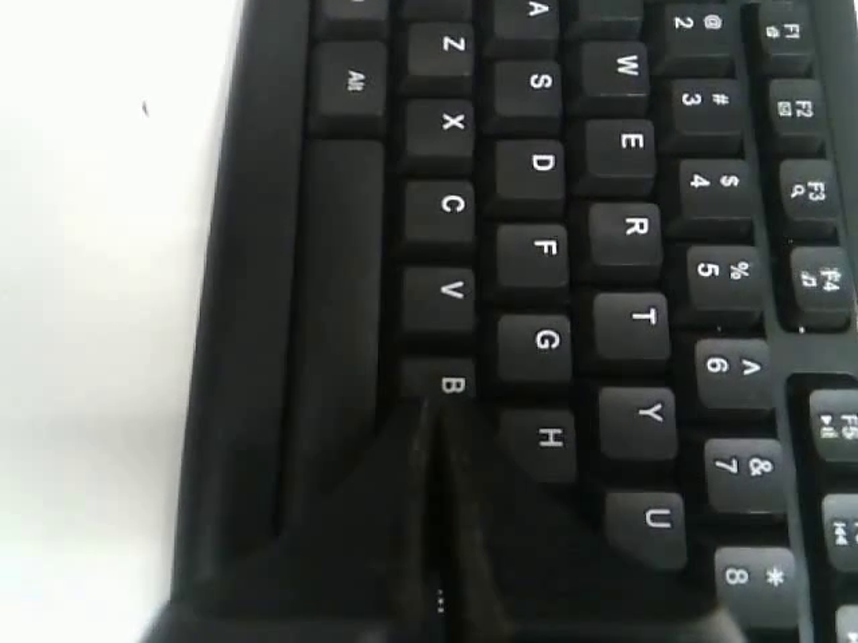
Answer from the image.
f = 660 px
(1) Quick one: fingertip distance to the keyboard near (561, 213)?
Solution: About 6.0 cm
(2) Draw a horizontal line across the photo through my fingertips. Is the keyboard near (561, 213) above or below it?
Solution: Above
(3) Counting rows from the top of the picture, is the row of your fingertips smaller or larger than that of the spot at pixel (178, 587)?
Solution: Smaller
